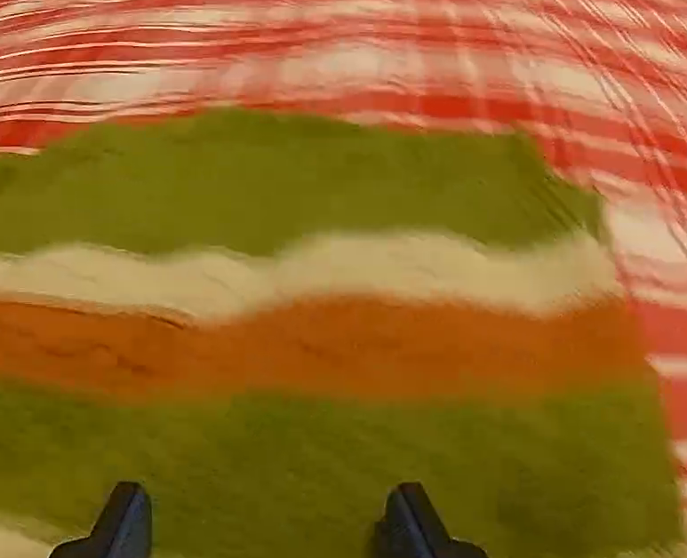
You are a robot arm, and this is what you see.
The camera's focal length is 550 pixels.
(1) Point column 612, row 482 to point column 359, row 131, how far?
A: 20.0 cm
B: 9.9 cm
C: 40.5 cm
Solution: A
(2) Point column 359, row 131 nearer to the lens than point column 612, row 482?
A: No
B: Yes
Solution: A
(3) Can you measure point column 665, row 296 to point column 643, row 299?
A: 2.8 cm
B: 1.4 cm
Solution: B
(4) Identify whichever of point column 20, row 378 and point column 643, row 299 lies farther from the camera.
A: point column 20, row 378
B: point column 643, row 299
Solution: B
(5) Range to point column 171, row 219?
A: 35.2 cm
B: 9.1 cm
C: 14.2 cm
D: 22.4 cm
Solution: D
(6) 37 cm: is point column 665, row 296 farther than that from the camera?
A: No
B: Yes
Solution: A
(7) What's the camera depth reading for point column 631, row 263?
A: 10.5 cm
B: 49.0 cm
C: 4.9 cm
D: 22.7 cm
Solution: D
